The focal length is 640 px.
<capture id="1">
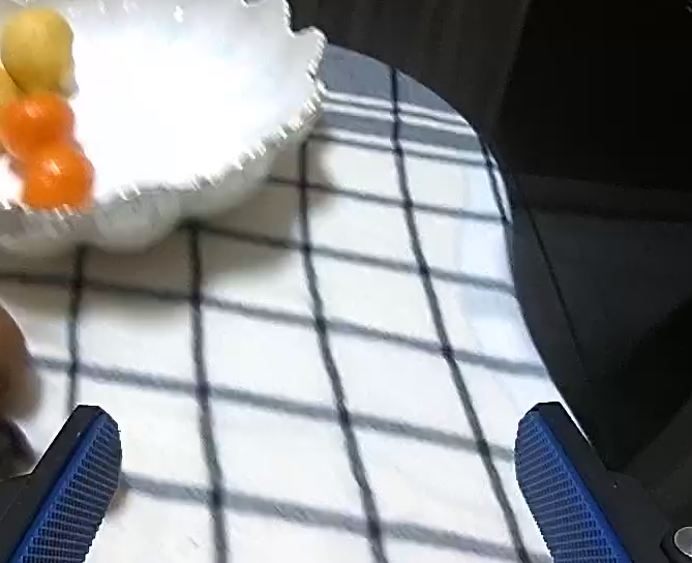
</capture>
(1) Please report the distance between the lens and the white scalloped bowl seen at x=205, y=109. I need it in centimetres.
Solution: 41.1 cm
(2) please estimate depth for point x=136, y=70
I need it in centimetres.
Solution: 42.8 cm
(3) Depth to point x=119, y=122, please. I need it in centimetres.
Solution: 39.4 cm
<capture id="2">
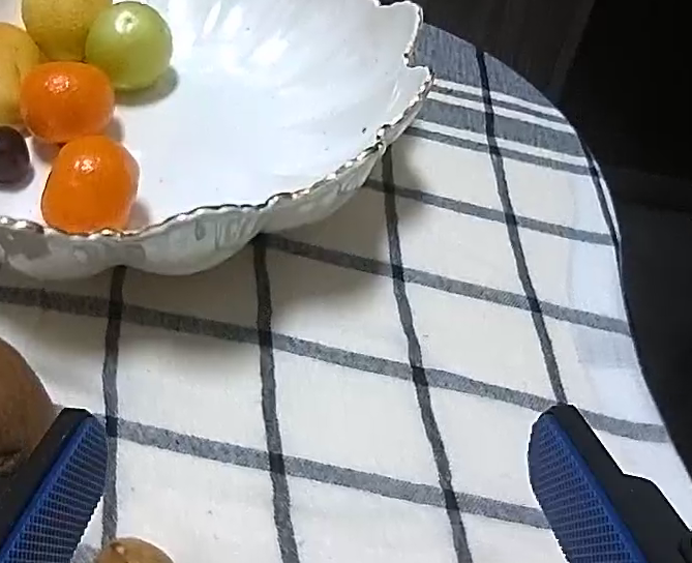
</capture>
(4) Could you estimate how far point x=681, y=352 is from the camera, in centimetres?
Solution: 56.8 cm
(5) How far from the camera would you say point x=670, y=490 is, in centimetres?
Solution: 22.7 cm
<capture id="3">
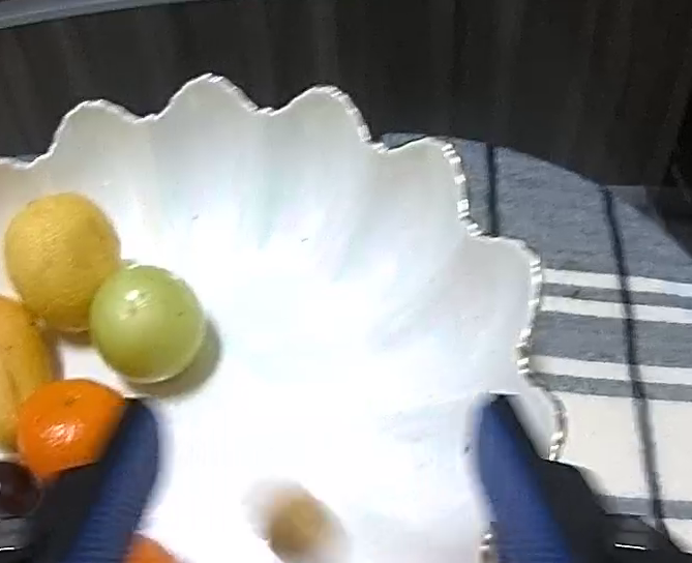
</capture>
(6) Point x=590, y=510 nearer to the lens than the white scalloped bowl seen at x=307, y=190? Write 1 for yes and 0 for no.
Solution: 1
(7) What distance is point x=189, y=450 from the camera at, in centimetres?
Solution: 24.9 cm
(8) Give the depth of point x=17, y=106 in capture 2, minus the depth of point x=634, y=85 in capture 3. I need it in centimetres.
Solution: -44.8 cm
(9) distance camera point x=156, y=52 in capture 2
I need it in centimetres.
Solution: 30.6 cm
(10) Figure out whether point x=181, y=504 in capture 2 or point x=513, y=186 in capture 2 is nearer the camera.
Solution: Point x=181, y=504 in capture 2
